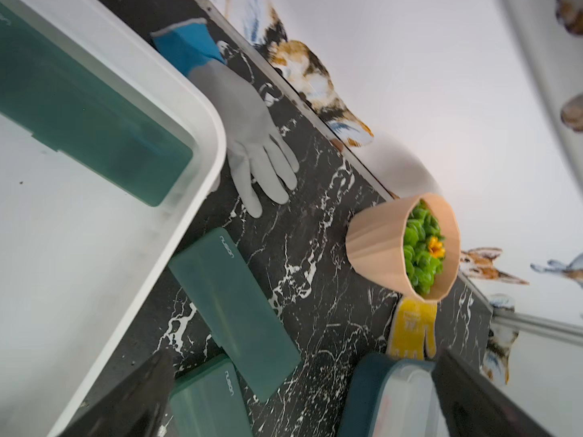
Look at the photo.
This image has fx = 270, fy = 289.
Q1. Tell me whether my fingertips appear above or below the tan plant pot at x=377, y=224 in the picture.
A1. In the picture, the fingertips are below the tan plant pot at x=377, y=224.

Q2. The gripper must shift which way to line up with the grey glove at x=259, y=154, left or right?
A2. Hmm, left.

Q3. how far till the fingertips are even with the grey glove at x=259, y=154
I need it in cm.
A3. I'd say 26.3 cm.

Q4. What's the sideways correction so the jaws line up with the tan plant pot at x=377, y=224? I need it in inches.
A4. Approximately 3.9 in to the right.

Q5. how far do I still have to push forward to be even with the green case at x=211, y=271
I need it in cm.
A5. I'd say 17.2 cm.

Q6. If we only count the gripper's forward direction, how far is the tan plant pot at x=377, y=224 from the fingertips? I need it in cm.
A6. 26.0 cm along the approach axis.

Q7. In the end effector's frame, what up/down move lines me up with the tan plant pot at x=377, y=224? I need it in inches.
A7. The gripper should go 3.7 in down.

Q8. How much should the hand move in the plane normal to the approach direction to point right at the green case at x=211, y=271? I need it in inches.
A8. The gripper should go 4.0 in to the left and 3.9 in down.

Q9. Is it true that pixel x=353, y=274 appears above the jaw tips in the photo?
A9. Yes.

